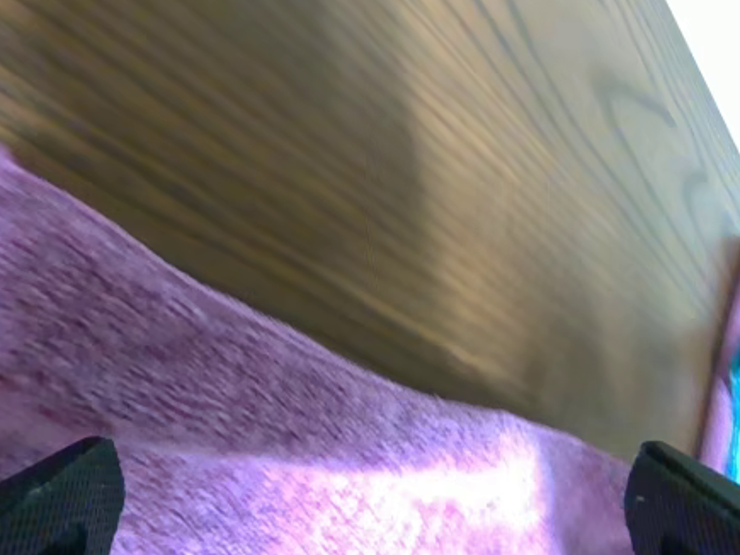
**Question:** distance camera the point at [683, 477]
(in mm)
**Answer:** 80mm

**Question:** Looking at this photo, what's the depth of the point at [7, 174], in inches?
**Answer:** 4.1in

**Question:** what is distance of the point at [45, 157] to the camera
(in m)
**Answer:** 0.108m

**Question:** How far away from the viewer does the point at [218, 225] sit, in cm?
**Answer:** 13.5cm

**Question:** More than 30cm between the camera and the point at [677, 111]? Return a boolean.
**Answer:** true

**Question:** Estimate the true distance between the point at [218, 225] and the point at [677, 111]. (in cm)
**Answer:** 34.0cm

